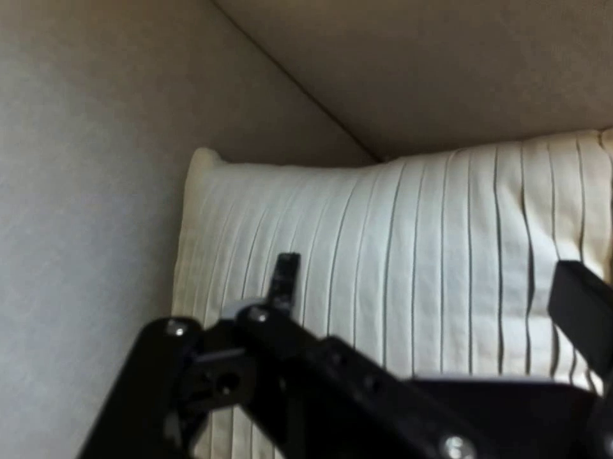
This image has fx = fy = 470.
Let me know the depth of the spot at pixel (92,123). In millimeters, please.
About 353 mm.
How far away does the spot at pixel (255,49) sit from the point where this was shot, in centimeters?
About 40.4 cm.
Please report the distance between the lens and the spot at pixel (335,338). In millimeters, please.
About 100 mm.
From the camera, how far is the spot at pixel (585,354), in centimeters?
About 13.3 cm.
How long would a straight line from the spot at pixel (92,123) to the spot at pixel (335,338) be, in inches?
About 12.5 in.
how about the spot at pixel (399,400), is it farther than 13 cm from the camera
No.
